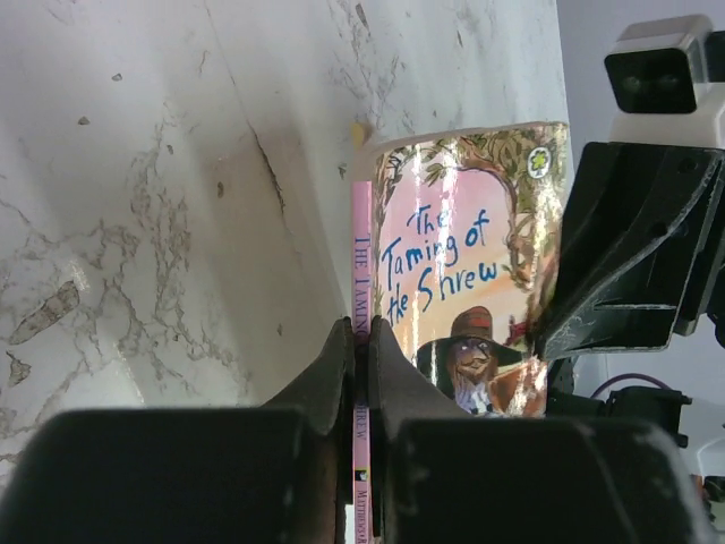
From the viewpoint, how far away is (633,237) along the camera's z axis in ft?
0.68

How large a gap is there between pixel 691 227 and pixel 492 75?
0.27m

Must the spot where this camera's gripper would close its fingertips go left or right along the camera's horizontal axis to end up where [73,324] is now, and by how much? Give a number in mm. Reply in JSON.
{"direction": "left", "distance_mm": 108}

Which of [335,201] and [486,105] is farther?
[486,105]

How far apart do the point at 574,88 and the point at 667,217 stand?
48.3cm

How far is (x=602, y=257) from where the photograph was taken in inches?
8.36

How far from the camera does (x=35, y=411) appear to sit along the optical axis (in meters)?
0.15

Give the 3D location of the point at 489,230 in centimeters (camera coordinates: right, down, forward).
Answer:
(4.9, -1.7, 17.9)

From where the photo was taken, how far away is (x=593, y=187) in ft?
0.76

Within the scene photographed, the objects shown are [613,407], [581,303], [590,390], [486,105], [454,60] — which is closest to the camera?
[581,303]

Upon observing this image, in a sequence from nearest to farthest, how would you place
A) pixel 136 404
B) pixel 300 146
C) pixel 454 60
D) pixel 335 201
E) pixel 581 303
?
1. pixel 136 404
2. pixel 581 303
3. pixel 300 146
4. pixel 335 201
5. pixel 454 60

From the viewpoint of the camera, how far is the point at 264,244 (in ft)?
0.75

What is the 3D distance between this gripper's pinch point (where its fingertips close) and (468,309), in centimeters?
5.6

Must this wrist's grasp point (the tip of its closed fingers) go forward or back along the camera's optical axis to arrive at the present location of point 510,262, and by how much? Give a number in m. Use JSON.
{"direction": "forward", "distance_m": 0.038}

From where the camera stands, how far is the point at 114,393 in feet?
0.57

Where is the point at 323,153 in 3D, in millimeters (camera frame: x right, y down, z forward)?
(-26, -69, 257)

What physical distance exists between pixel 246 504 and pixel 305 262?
22.2cm

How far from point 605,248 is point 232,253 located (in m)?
0.19

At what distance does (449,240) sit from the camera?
17.2 cm

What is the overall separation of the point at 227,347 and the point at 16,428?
3.30 inches

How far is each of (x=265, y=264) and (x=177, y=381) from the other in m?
0.07

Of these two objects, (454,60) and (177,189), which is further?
(454,60)

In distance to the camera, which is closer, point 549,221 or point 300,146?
point 549,221

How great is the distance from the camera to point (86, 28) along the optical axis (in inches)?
6.41

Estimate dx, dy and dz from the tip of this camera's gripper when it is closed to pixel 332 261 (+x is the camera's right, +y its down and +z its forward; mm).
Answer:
(-20, -26, 116)

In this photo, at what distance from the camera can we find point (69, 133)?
16.0 cm

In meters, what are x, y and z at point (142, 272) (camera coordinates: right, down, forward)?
(-0.093, 0.000, 0.182)
